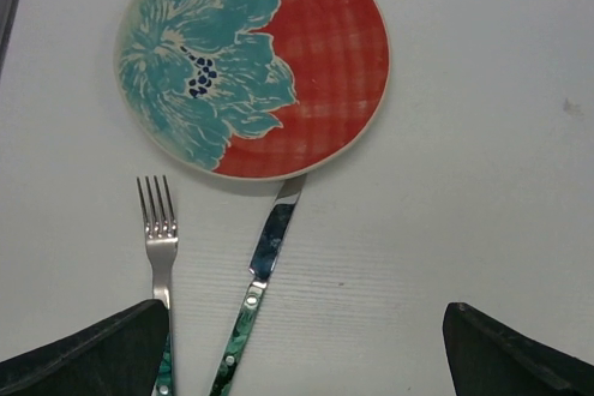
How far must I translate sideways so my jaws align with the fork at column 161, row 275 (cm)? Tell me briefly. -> Looks like 11.7 centimetres to the left.
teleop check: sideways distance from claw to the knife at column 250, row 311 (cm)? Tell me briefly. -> Around 4.9 centimetres to the left.
